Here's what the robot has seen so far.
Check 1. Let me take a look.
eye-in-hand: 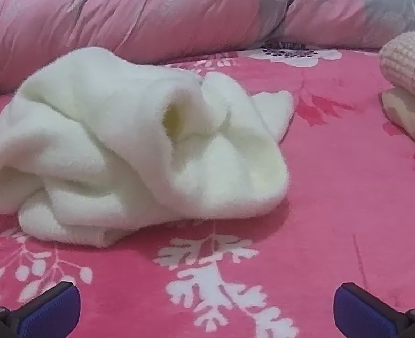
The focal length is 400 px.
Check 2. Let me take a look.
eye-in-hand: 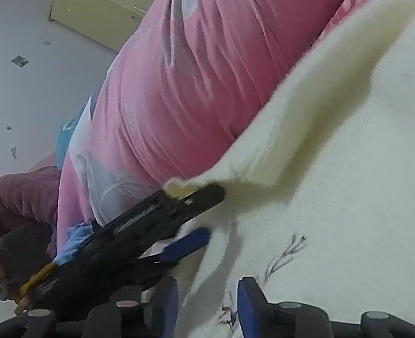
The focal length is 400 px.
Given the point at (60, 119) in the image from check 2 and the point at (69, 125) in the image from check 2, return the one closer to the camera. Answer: I'd say the point at (69, 125) in the image from check 2.
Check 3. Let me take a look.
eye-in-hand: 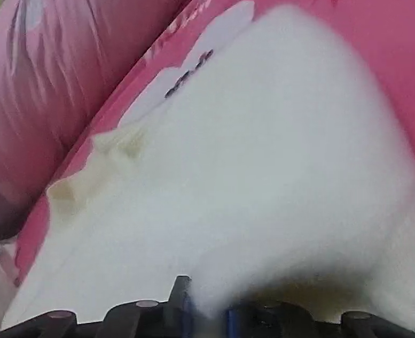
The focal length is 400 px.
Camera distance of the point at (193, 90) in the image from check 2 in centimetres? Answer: It's roughly 44.7 centimetres from the lens.
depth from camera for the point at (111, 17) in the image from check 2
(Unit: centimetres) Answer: 215.2 centimetres, roughly.
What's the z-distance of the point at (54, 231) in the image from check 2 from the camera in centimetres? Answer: The point at (54, 231) in the image from check 2 sits about 85.7 centimetres away.
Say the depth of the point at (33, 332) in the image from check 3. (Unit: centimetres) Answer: Close to 7.7 centimetres.
